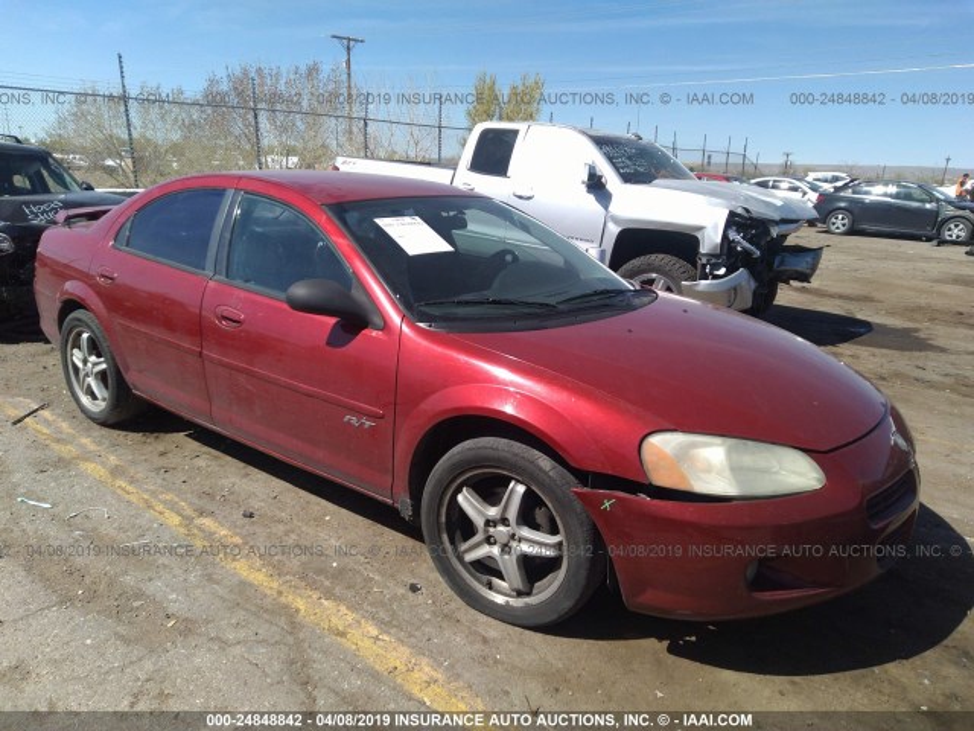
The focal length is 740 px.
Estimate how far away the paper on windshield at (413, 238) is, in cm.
334.4
